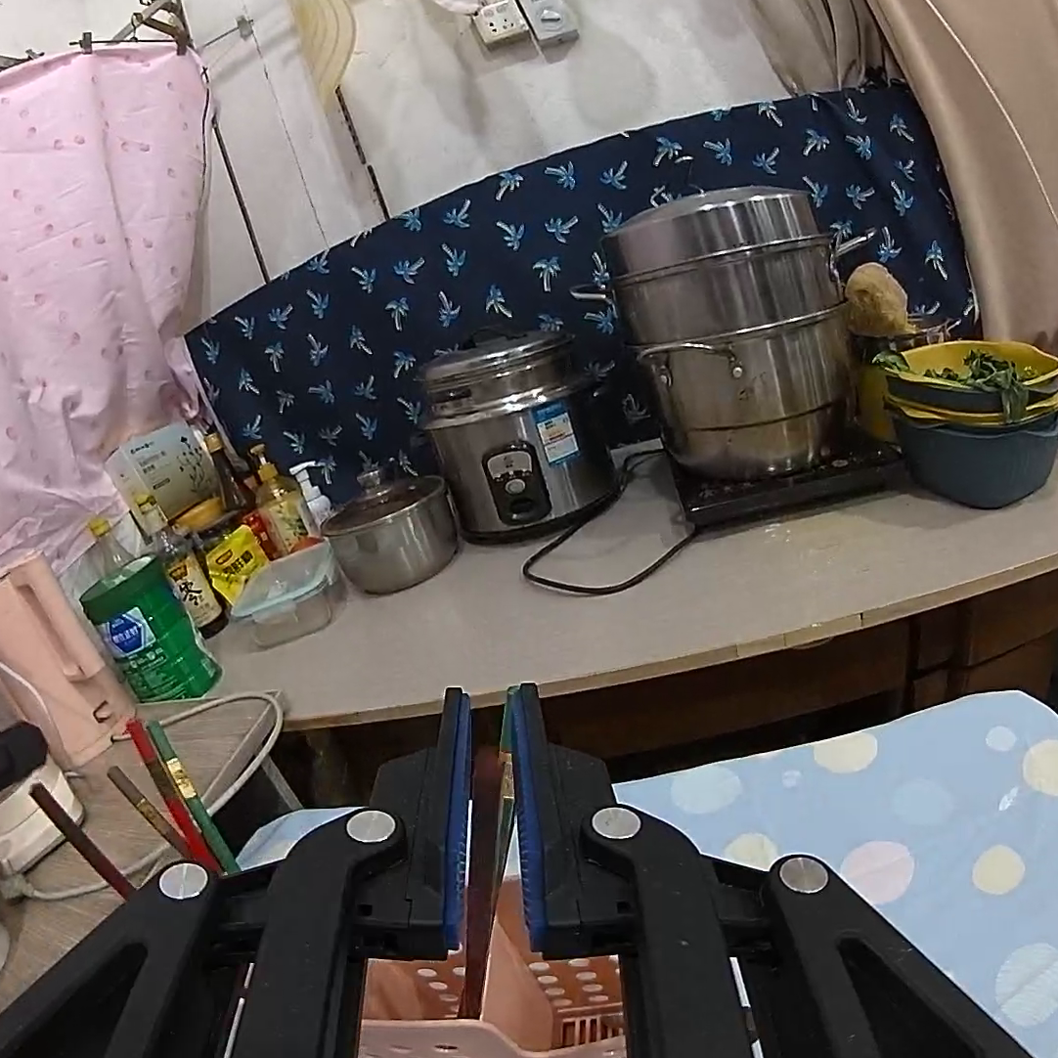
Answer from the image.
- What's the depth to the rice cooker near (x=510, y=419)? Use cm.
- 75.0 cm
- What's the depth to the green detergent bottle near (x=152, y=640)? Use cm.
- 65.7 cm
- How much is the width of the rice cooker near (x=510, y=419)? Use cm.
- 21.6 cm
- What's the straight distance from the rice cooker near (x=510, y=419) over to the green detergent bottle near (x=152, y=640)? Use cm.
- 52.7 cm
